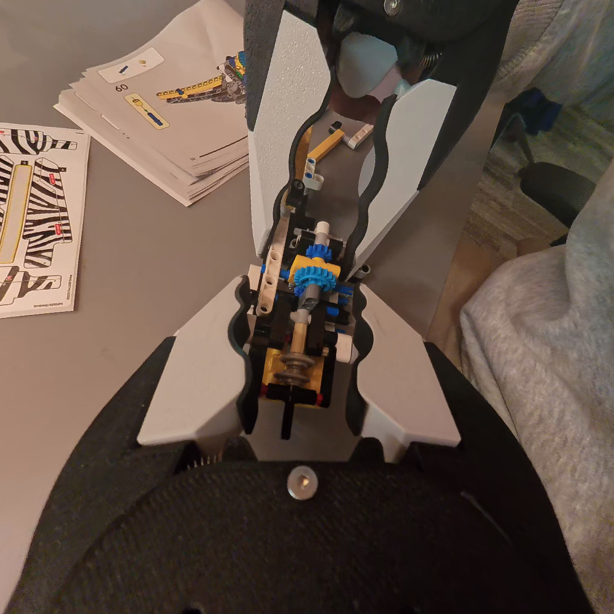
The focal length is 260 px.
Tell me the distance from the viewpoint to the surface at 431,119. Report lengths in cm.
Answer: 11.2
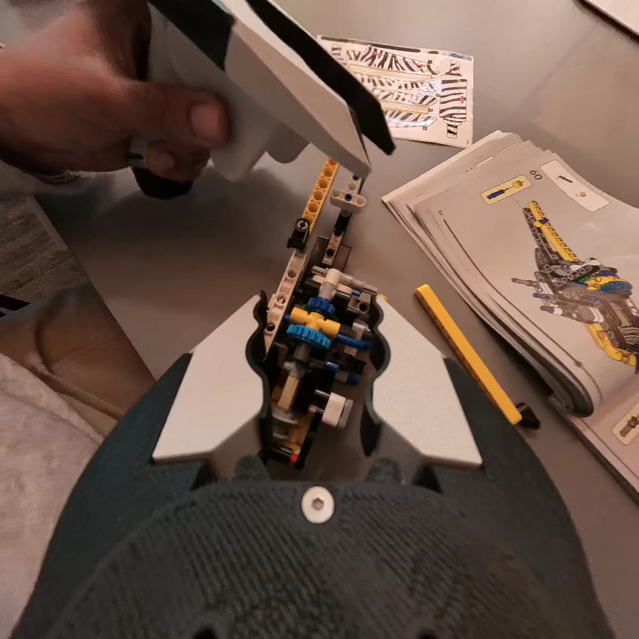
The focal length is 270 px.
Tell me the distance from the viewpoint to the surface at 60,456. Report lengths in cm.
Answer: 13.1
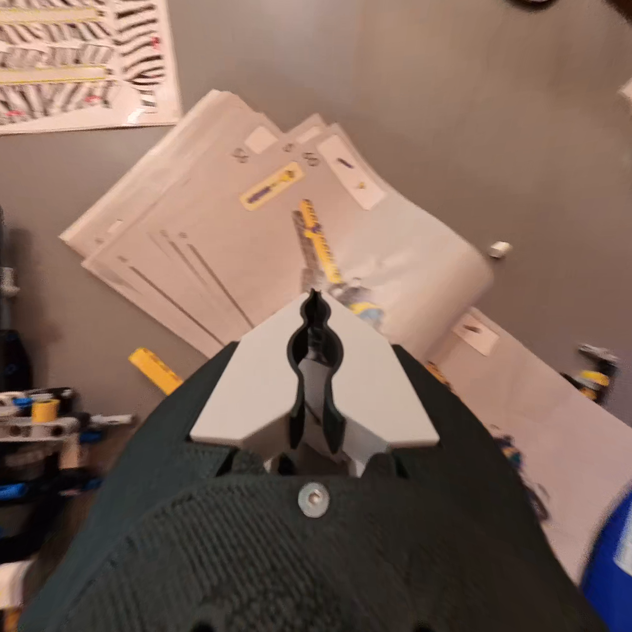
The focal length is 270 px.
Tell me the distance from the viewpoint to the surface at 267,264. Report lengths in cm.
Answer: 15.7
